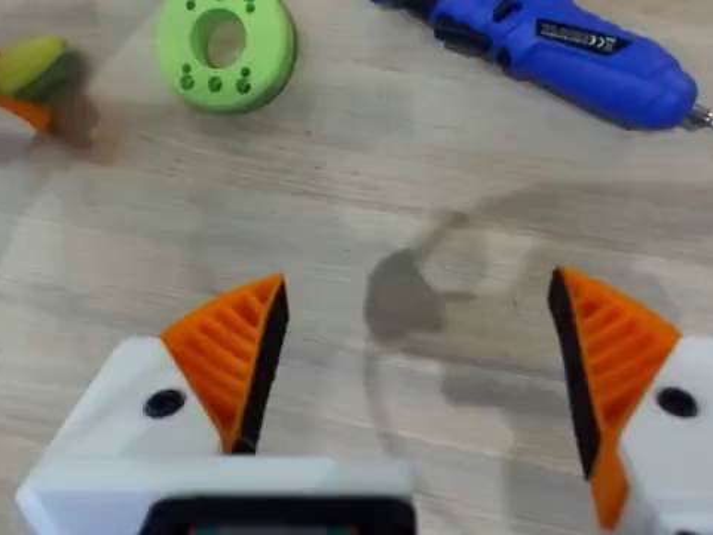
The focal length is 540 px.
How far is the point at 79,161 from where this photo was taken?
403 millimetres

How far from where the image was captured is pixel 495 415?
0.350m

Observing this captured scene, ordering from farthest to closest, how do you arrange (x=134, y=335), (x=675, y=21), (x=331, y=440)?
1. (x=134, y=335)
2. (x=331, y=440)
3. (x=675, y=21)

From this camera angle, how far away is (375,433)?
36.9cm

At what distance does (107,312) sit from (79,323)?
2.4 cm

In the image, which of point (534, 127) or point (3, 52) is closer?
point (534, 127)

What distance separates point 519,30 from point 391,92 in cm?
9.1

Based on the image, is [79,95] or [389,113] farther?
[79,95]

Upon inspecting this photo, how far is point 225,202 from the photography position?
1.250 feet

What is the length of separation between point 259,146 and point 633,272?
25.7 cm

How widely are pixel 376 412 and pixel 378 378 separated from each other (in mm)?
23

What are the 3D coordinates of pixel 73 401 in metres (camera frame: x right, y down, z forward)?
(-0.205, 0.098, 0.418)

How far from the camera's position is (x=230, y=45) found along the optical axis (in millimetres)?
370

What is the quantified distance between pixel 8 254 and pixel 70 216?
59mm

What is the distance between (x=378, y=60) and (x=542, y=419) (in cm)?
25.7

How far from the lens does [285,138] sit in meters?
0.368

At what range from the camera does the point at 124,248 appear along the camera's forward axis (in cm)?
40.0

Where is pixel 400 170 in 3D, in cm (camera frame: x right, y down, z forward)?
(2.9, -6.4, 35.3)

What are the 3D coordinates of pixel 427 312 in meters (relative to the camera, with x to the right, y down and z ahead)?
(0.047, 0.030, 0.355)

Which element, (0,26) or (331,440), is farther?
(0,26)

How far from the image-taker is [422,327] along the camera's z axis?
1.170 feet

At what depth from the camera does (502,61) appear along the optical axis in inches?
12.21

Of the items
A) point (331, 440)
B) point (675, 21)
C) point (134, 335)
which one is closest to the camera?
point (675, 21)
